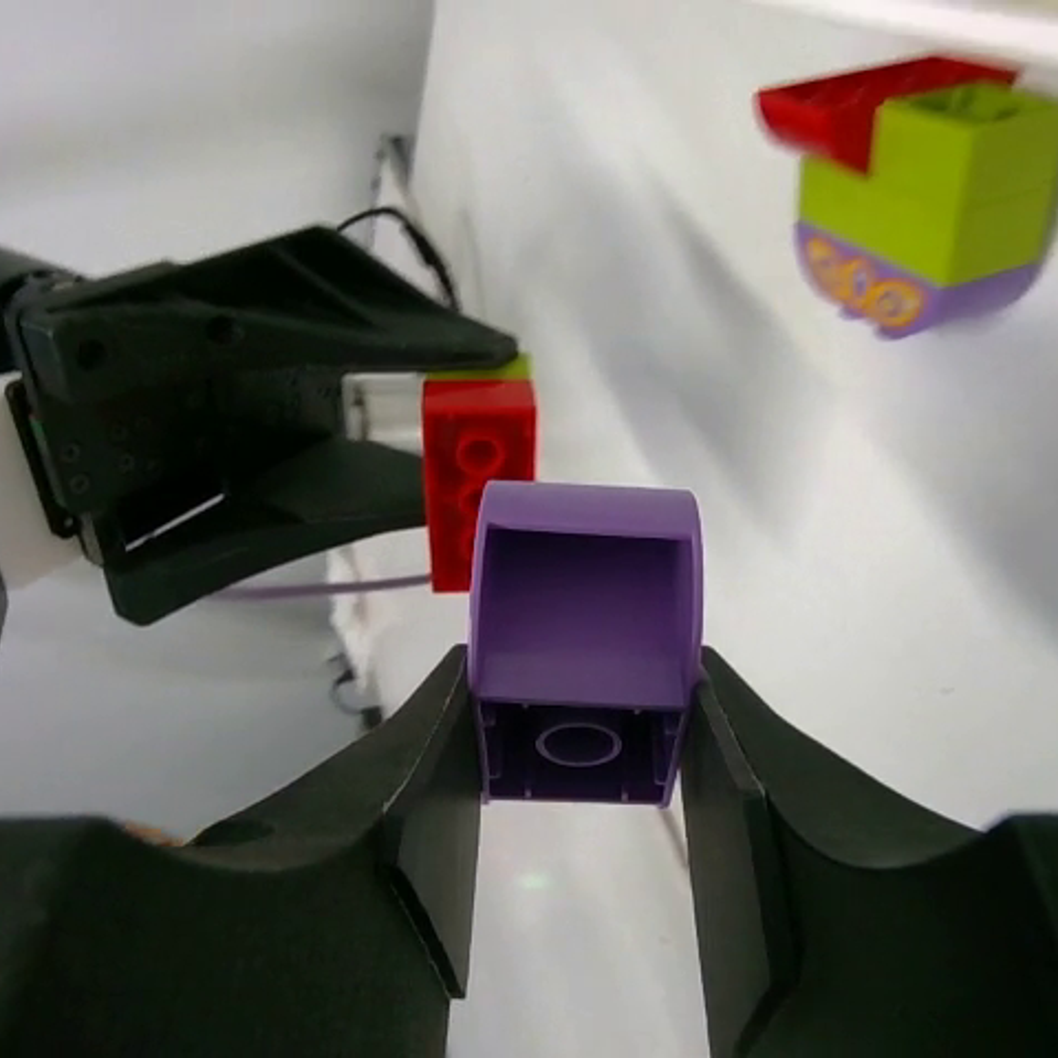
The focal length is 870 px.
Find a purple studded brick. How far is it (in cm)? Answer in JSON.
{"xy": [587, 571], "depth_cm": 12.8}
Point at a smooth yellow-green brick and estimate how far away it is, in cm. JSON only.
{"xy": [968, 144], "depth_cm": 19.6}
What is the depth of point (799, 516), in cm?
32.6
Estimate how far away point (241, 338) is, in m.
0.232
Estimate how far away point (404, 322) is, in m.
0.258
